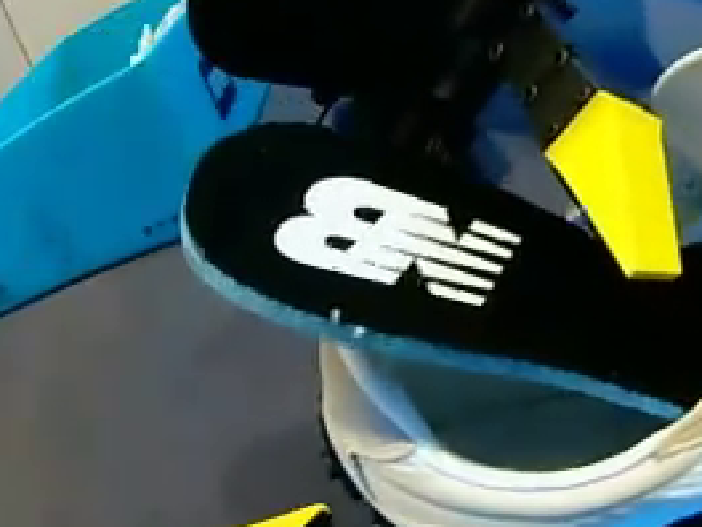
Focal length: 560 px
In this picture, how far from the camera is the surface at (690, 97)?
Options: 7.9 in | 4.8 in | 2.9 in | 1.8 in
4.8 in
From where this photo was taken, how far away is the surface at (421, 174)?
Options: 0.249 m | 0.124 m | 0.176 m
0.124 m
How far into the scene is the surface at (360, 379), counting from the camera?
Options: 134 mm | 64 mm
134 mm
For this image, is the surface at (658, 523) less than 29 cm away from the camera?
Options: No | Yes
Yes
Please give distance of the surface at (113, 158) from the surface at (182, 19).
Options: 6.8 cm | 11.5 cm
11.5 cm
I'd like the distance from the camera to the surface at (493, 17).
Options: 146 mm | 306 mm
146 mm
